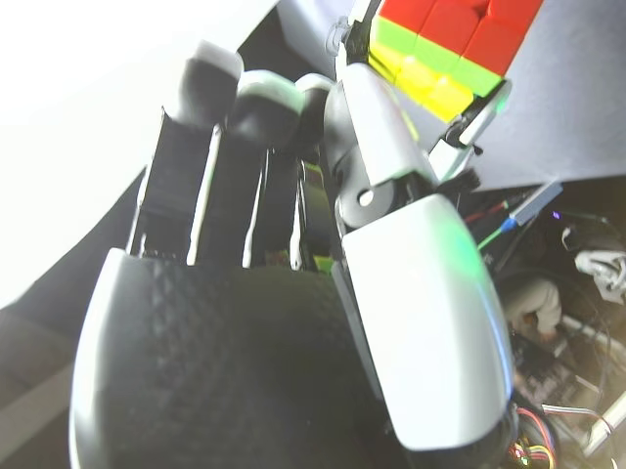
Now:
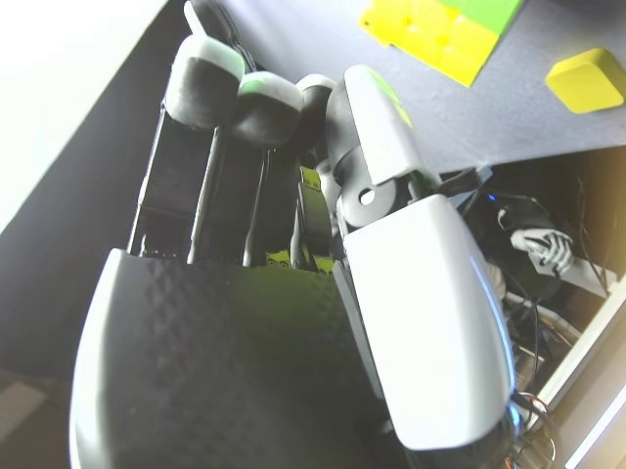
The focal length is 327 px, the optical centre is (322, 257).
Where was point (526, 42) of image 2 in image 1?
[608, 61]
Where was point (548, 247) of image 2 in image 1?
[616, 272]
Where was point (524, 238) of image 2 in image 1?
[590, 261]
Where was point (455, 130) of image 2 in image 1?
[524, 144]
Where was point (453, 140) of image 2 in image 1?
[521, 153]
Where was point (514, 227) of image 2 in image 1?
[579, 247]
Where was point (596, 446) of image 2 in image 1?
out of view
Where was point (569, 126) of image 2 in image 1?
out of view
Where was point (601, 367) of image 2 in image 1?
out of view
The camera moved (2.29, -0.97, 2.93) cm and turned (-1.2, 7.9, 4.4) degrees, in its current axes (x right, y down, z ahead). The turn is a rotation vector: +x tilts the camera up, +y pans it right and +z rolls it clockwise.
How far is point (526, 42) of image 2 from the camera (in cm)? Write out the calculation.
Same point in image 1: (608, 61)
Lens distortion: too large to triangulate
Estimated depth ~ 31.3 cm
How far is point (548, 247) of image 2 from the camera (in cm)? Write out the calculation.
Same point in image 1: (616, 272)
Lens distortion: too large to triangulate
Estimated depth ~ 125.7 cm
